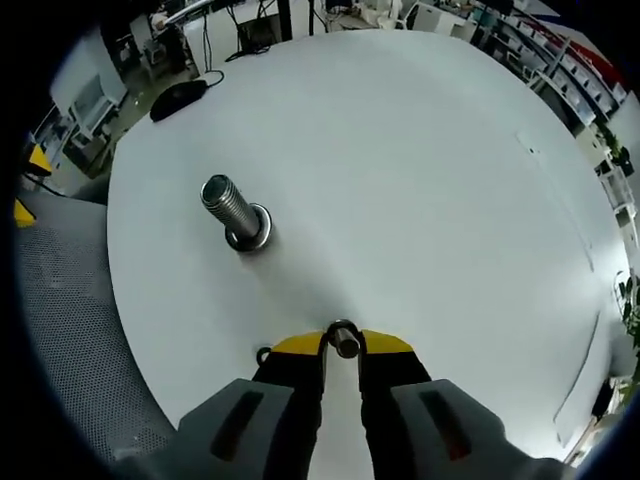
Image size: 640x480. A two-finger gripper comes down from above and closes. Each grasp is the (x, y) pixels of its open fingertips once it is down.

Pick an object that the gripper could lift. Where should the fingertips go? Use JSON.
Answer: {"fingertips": [[208, 237], [273, 207]]}

